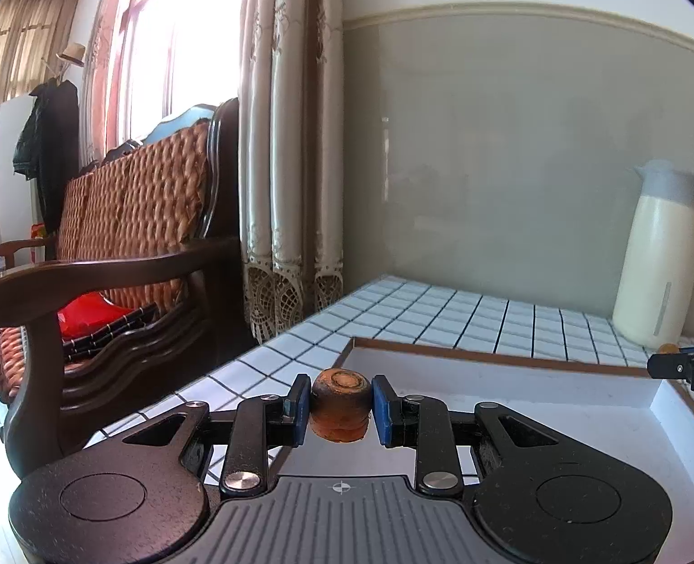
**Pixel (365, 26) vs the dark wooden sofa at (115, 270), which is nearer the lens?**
dark wooden sofa at (115, 270)

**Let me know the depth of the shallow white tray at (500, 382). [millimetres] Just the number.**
265

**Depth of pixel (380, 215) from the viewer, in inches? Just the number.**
25.6

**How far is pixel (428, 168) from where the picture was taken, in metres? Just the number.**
0.580

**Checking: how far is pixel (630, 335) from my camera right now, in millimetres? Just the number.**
361

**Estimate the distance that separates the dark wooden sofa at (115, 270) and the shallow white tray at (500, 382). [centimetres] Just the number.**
54.0

